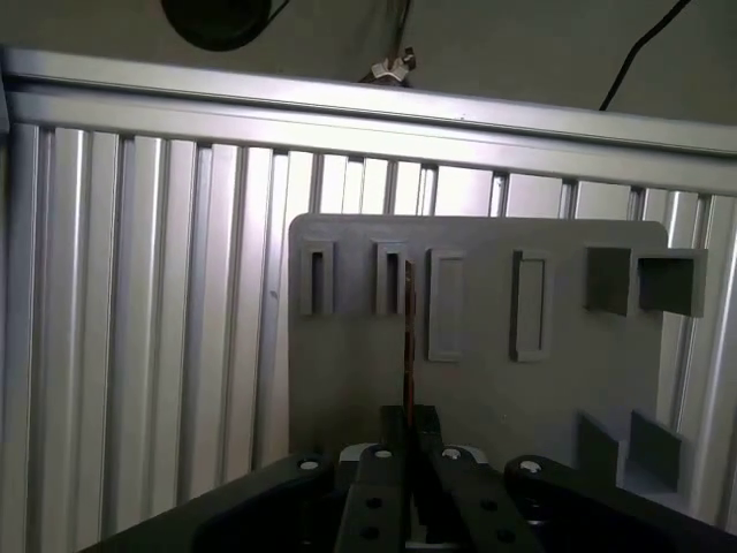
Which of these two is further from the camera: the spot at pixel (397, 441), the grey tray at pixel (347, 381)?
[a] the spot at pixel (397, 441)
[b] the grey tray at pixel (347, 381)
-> [b]
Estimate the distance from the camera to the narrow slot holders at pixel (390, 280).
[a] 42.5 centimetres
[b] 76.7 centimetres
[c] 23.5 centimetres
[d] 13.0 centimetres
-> [c]
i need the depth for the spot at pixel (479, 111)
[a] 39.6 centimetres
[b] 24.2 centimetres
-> [b]
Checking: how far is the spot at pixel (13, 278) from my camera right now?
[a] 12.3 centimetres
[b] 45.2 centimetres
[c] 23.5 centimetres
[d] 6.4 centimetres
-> [c]
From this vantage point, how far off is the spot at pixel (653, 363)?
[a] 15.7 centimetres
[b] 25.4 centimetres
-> [b]
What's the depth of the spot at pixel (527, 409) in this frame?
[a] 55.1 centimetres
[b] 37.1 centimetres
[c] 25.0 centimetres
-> [c]
